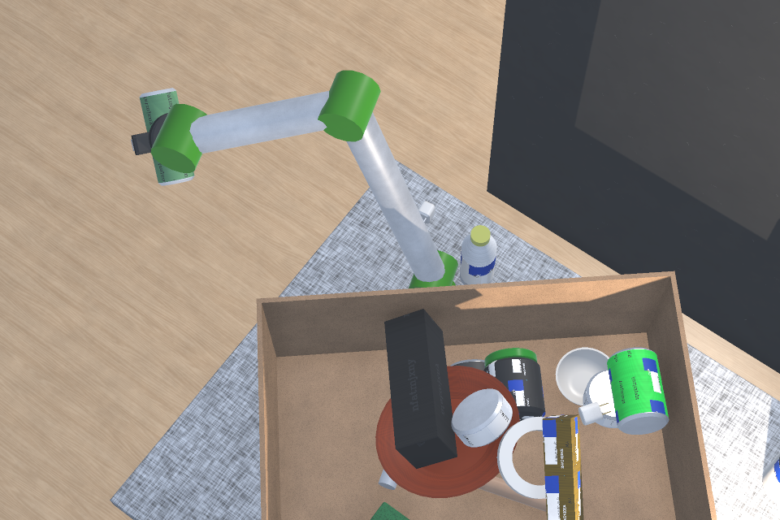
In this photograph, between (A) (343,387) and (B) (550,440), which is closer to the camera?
(B) (550,440)

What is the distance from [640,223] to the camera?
2612mm

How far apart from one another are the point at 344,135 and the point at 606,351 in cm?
65.3

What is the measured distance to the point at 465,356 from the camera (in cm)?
205.9

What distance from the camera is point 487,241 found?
78.15 inches

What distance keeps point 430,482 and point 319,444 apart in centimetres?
22.6

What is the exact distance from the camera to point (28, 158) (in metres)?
3.00

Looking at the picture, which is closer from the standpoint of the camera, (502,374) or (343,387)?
(502,374)

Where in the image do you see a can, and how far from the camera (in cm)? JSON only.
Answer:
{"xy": [482, 418], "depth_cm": 181.9}

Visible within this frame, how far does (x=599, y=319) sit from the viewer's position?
200.8 centimetres

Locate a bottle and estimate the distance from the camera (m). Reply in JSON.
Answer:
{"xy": [478, 257], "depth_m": 2.007}

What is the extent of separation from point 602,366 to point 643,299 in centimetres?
14.6

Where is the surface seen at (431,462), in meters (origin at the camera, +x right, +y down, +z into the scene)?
(0.058, 0.285, 1.844)

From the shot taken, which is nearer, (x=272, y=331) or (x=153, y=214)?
(x=272, y=331)

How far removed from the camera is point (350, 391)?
203.8cm

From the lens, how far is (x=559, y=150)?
8.496ft

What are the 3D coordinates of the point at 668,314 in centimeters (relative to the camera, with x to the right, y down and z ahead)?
(40.5, 8.0, 190.4)

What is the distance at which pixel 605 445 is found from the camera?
6.539 ft

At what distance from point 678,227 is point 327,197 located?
81.3 cm
